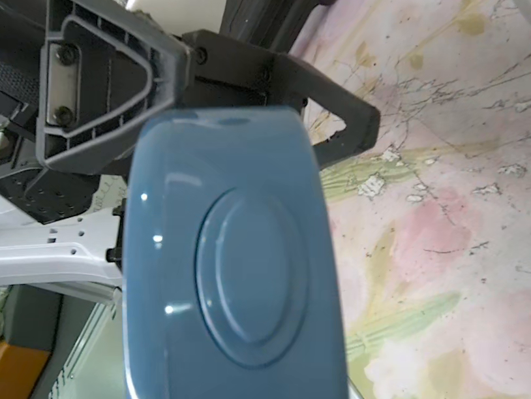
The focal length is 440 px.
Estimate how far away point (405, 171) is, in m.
0.370
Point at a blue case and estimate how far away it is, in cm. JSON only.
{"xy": [236, 365], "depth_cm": 8.1}
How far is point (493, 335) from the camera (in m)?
0.281
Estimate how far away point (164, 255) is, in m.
0.084
